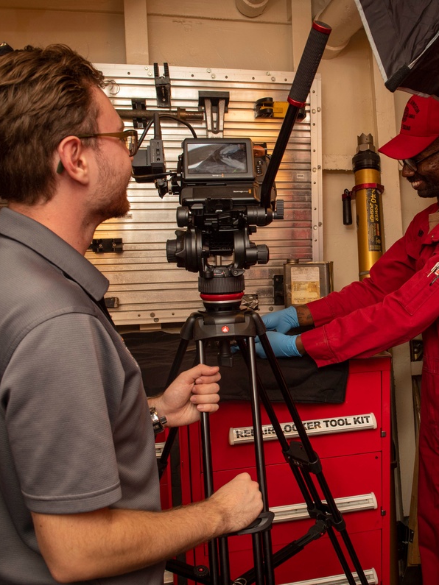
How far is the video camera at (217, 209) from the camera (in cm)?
123.7
